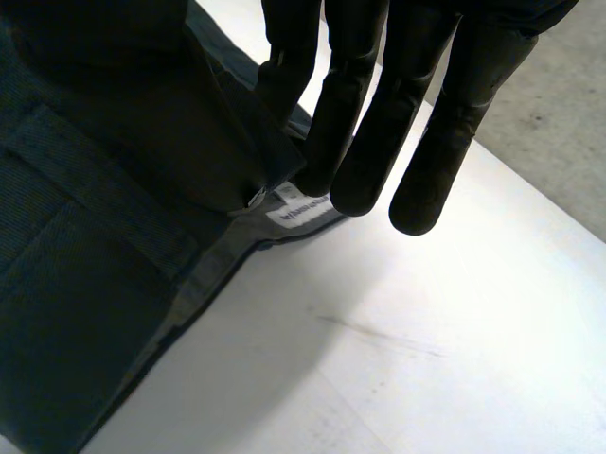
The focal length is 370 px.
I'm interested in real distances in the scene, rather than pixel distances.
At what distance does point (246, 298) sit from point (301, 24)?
0.122 metres

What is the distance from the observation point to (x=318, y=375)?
0.567 feet

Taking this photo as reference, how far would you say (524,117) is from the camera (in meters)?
0.554

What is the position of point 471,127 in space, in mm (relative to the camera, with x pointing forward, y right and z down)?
(116, 53, -30)

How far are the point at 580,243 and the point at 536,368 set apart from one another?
327mm

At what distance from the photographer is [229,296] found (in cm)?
18.0

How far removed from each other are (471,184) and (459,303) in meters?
0.229

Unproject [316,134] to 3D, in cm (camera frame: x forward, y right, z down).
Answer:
(13.8, 0.6, -3.3)

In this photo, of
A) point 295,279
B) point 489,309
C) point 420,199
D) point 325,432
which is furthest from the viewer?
point 489,309

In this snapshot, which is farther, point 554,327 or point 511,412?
point 554,327

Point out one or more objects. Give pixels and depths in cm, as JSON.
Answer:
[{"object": "small white label", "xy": [297, 212], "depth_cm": 24.3}]

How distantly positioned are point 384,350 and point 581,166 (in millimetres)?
510

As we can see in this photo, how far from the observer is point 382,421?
0.559ft

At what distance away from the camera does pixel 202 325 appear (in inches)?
6.44

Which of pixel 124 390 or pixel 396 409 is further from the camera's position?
pixel 396 409

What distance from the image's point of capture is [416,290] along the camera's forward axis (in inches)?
9.81

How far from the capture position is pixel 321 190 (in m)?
0.143

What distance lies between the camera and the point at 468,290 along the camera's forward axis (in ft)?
0.909
